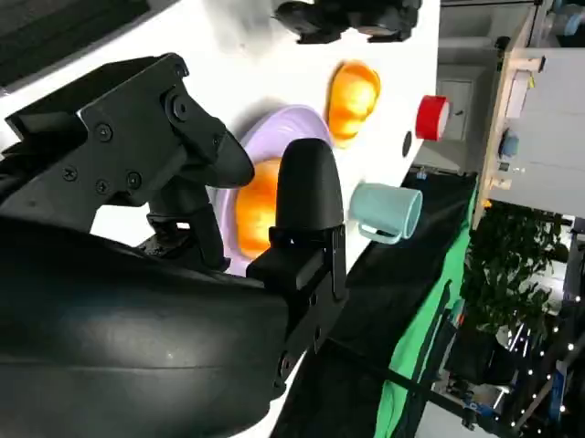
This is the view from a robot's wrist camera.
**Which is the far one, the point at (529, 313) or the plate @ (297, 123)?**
The point at (529, 313).

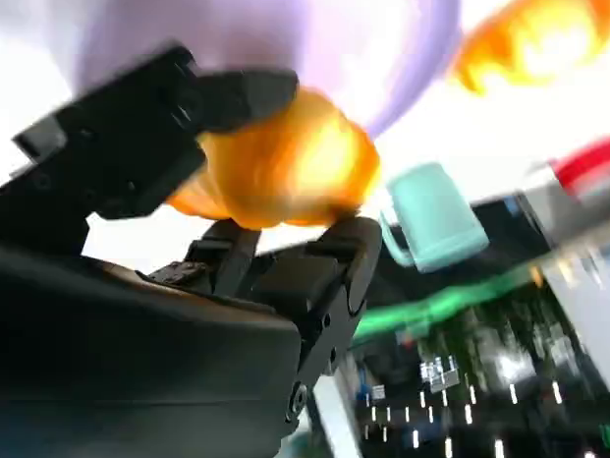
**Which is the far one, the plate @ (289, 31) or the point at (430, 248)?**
The point at (430, 248).

